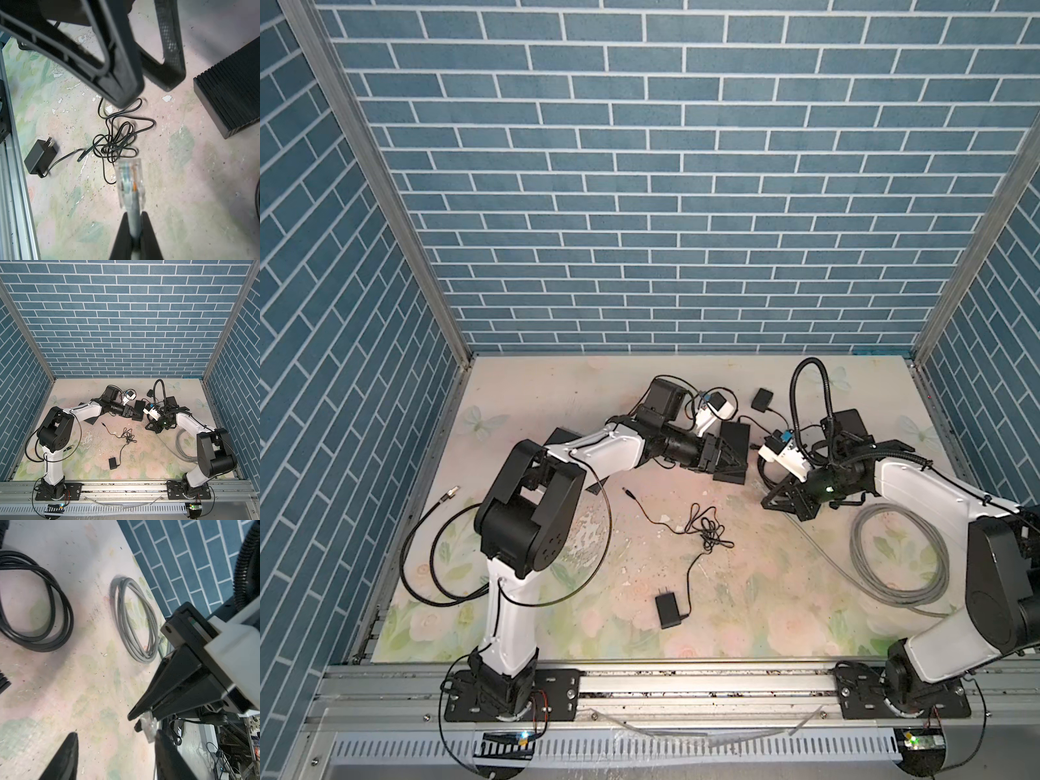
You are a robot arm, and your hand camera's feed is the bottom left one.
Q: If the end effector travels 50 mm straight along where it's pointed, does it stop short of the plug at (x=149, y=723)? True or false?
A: false
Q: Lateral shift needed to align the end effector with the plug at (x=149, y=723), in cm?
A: right 3 cm
